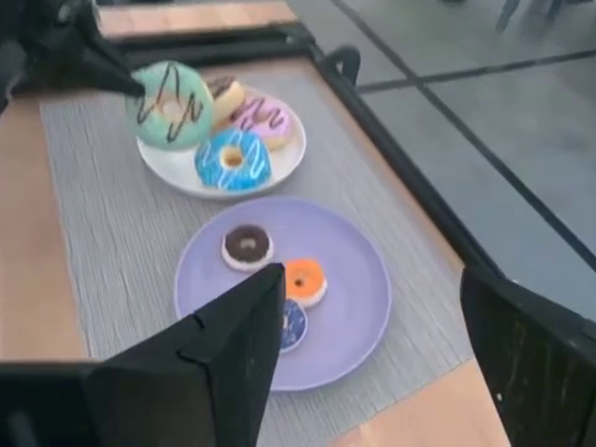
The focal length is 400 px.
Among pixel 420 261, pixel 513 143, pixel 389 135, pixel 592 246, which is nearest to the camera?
pixel 420 261

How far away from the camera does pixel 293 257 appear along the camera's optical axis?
0.42m

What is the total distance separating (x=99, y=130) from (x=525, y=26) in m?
3.65

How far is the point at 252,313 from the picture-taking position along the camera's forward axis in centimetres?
7.9

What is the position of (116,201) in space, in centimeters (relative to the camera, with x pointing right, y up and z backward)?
(-19.1, 2.3, -44.5)

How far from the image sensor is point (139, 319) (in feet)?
1.21

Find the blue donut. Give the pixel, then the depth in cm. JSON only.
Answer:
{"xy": [234, 158], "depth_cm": 45.5}

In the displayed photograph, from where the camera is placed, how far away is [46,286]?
37.9cm

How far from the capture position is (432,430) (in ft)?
1.09

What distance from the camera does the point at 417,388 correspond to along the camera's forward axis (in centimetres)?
35.3

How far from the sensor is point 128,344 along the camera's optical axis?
35.4cm

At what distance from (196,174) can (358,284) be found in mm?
219

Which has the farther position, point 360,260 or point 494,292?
point 360,260

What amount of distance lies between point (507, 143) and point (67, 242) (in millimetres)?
2226

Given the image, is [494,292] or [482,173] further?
[482,173]

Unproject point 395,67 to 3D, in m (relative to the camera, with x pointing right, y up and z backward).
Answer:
(0.616, 0.980, -2.489)

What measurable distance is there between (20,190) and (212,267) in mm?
221

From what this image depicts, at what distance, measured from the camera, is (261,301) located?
3.30 inches
